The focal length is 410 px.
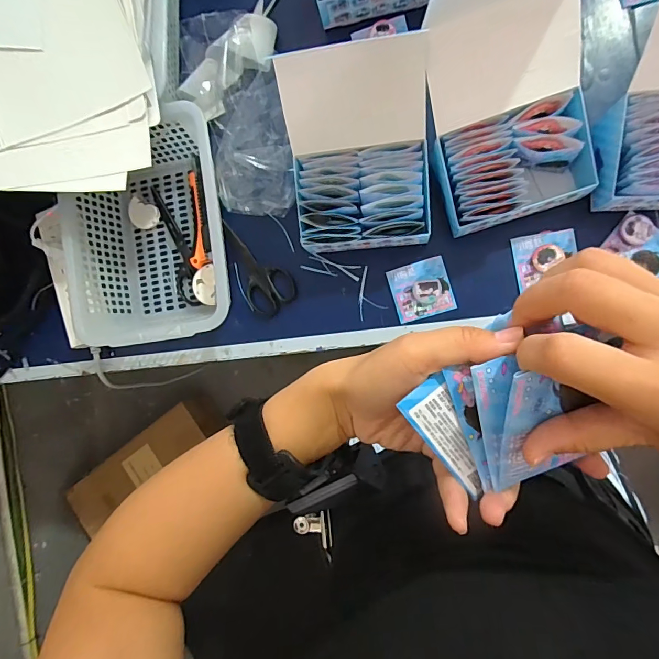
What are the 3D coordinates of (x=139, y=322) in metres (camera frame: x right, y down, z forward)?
(-0.258, -0.010, 0.566)

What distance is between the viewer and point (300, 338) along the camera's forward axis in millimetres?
530

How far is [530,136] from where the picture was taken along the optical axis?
42.8 centimetres

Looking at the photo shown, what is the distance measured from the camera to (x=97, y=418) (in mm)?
1453

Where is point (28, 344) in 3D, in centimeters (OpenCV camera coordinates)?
(-44.0, 2.2, 60.7)

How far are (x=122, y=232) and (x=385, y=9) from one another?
43.9 centimetres

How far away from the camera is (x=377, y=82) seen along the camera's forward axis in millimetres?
413

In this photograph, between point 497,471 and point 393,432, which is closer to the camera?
point 497,471

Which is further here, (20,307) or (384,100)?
(20,307)

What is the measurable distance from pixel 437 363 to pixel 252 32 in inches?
19.92

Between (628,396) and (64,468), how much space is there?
161.2cm

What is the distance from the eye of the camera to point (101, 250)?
1.756 ft

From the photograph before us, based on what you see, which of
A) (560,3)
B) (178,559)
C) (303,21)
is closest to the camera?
(178,559)

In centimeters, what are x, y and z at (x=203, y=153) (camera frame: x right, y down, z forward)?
(-14.2, -19.9, 46.8)

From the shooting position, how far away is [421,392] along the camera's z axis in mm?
202

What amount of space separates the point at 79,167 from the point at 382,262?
352 millimetres

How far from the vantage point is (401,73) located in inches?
15.91

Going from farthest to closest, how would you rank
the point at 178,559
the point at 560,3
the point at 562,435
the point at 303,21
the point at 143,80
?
1. the point at 303,21
2. the point at 143,80
3. the point at 560,3
4. the point at 178,559
5. the point at 562,435

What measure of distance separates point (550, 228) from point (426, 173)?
0.532 feet

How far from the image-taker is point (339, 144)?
0.453 metres

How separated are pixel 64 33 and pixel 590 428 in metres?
0.592

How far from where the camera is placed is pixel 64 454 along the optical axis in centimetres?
135.9
